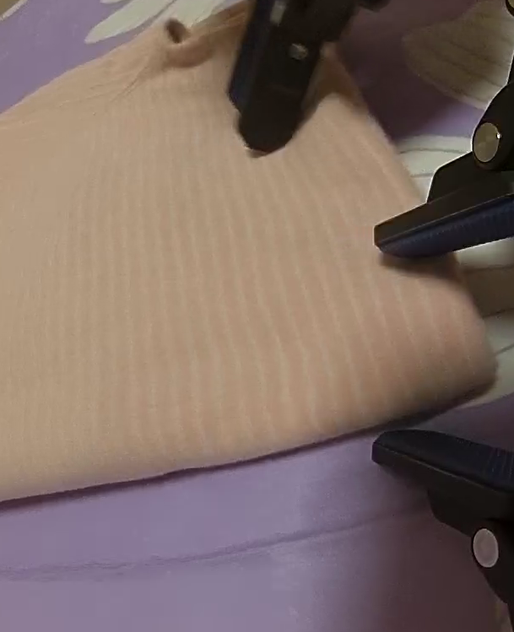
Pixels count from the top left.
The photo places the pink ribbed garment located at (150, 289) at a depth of 14.7 centimeters.
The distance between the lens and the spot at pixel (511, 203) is 7.5 centimeters.
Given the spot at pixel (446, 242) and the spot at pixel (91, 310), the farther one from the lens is the spot at pixel (91, 310).
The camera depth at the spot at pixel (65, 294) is 15.6 centimeters.
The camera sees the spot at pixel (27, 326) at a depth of 15.6 centimeters.
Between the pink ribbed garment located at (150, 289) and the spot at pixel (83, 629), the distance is 10.8 centimeters.
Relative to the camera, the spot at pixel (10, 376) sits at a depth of 14.9 centimeters.
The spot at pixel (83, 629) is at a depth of 13.4 centimeters.
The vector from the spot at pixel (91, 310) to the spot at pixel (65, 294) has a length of 1.4 centimeters.
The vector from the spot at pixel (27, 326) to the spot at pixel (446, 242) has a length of 12.6 centimeters.
